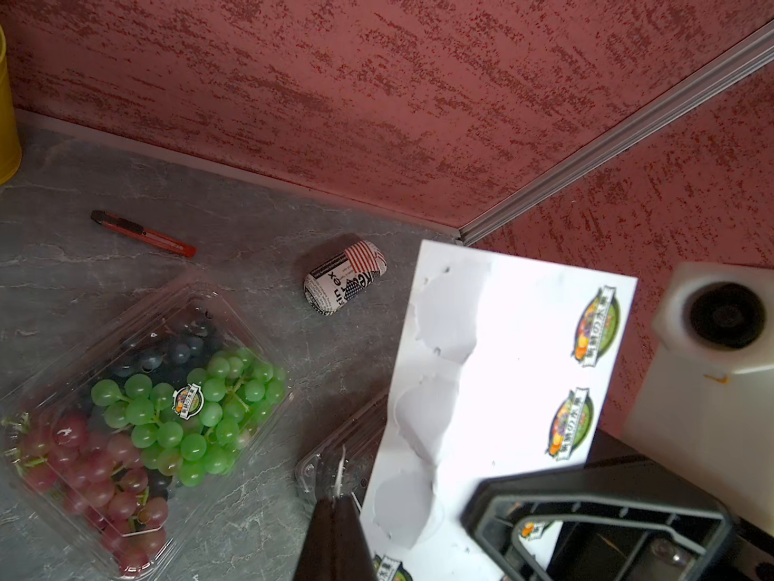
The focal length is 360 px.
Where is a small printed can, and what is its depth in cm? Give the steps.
Position in the image: (344, 281)
Opposite edges: (332, 257), (356, 293)
Size in pixels = sqrt((356 - 332)**2 + (293 - 257)**2) = 43 px
Real size ~ 5.7 cm
Distance = focal length * real size / size in pixels = 360 * 5.7 / 43 = 47.7 cm
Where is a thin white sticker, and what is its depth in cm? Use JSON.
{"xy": [341, 476], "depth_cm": 33.7}
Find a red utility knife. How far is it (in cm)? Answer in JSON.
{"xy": [143, 235], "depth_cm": 37.7}
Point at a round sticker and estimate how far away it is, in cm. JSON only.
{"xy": [186, 400], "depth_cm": 27.2}
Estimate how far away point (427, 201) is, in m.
0.69
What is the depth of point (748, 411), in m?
0.12
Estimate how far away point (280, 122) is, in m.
0.45
